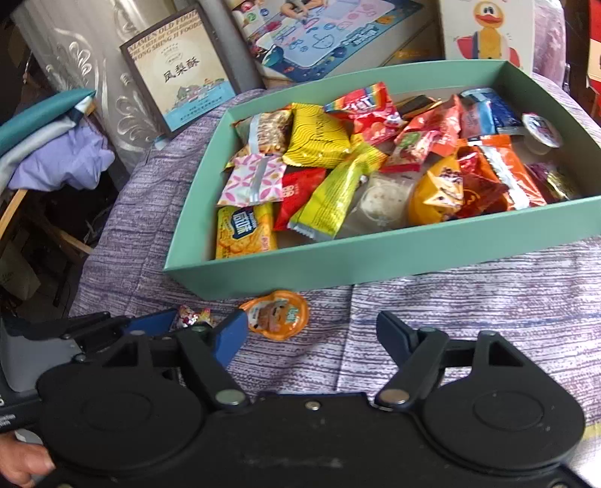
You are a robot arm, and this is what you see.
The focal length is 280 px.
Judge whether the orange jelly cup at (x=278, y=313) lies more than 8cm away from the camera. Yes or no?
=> Yes
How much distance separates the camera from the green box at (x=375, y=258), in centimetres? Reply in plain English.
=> 16.9cm or so.
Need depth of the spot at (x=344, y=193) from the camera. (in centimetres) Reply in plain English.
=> Around 20.8cm.
